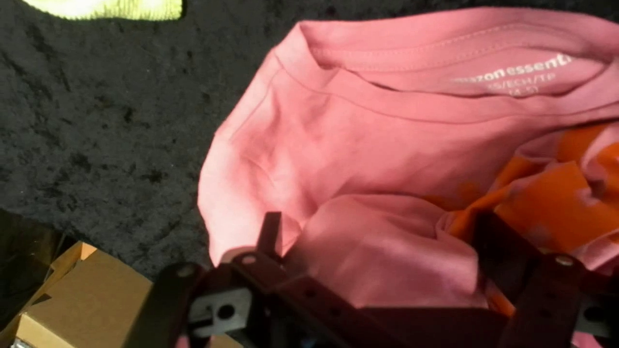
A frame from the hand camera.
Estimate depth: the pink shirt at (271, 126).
around 165 millimeters
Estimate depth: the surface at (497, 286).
around 138 millimeters
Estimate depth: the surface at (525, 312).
around 84 millimeters
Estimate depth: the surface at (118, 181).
around 234 millimeters
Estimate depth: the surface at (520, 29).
around 115 millimeters
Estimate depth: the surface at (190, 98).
around 188 millimeters
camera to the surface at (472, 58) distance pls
around 124 millimeters
